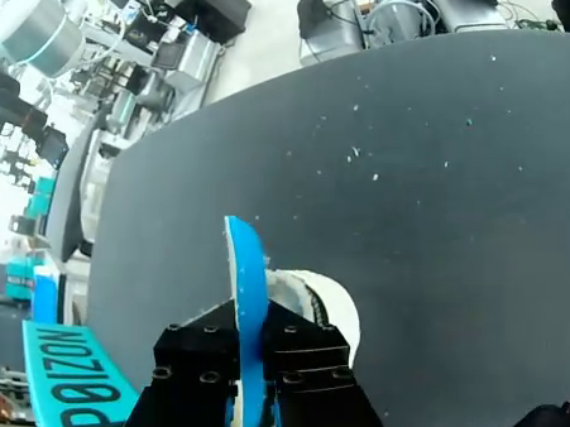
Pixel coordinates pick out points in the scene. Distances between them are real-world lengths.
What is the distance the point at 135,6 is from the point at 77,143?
128.5cm

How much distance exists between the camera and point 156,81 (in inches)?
71.42

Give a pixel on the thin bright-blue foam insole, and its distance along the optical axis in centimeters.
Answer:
(245, 276), 9.8 centimeters

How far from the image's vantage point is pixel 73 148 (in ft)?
3.997

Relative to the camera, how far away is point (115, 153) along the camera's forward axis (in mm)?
1084

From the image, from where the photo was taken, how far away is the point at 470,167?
0.134m

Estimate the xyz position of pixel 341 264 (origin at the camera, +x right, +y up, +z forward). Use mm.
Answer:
(38, -33, 171)

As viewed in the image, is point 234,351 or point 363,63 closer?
point 234,351

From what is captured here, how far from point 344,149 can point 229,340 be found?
15.3cm

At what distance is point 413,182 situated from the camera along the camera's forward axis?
0.506ft

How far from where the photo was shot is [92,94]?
2725mm

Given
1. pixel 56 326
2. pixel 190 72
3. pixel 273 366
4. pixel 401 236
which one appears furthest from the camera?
pixel 190 72

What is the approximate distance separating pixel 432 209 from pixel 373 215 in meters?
0.039

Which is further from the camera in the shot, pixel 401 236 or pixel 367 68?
pixel 367 68

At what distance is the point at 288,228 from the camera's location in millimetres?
201

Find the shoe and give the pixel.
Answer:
[330,310]

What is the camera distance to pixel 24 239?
3.157 meters

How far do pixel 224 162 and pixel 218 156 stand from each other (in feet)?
0.052

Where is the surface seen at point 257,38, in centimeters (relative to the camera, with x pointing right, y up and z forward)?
(-15.8, 121.8, 156.9)
